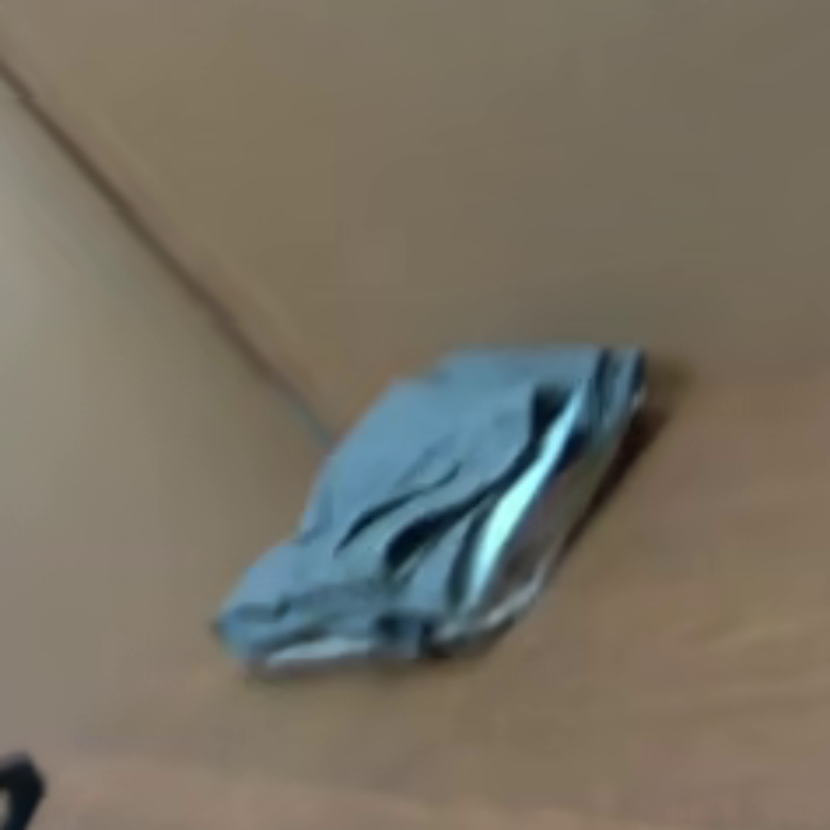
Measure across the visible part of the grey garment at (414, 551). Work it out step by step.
Physical size ≈ 26.7 cm
Endpoints: (336, 661), (561, 348)
Apparent size = √((561 − 336)² + (661 − 348)²) = 385 px
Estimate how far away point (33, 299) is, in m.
1.09
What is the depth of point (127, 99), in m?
1.03
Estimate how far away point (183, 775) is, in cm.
76.5
